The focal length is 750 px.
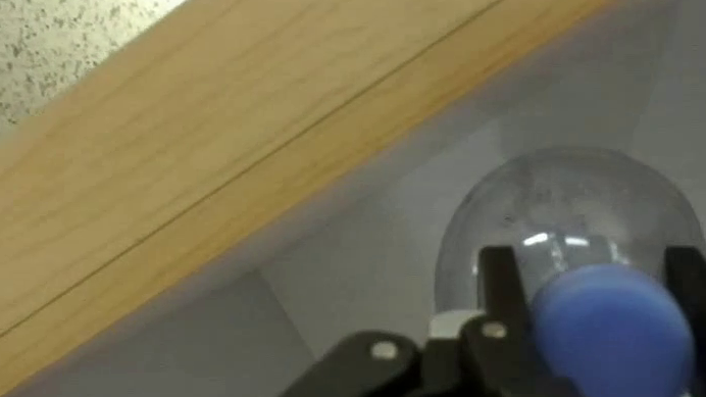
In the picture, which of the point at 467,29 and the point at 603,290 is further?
the point at 467,29

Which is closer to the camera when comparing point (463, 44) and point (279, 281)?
point (463, 44)

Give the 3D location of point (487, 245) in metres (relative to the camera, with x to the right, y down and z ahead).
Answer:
(0.030, 0.010, 0.163)

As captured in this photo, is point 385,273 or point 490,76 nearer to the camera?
point 490,76

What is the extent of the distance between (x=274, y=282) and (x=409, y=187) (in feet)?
0.376

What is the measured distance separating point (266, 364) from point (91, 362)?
0.456 ft

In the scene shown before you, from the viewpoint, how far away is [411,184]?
0.491 metres

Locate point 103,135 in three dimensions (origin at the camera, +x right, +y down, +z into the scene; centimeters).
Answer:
(-7.4, -1.9, 24.0)

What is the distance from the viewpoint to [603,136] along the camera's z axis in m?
0.456

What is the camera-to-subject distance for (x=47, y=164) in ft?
0.807

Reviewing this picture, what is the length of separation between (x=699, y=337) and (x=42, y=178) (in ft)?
0.652

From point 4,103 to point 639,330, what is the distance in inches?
21.37

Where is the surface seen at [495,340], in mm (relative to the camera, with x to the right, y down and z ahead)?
(23, 23, 120)

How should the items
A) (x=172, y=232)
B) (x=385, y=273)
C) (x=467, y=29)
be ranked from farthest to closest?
1. (x=385, y=273)
2. (x=172, y=232)
3. (x=467, y=29)

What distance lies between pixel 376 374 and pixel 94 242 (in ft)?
0.517

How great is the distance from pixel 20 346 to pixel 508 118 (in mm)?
313

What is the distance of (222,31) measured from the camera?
0.738 ft

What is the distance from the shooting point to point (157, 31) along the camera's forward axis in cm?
23.1

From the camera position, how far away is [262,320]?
19.48 inches

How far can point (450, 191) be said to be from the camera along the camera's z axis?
19.12 inches

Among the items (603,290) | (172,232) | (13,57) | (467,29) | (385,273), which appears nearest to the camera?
(603,290)

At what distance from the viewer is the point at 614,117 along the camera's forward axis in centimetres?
45.3

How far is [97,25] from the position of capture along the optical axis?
550mm
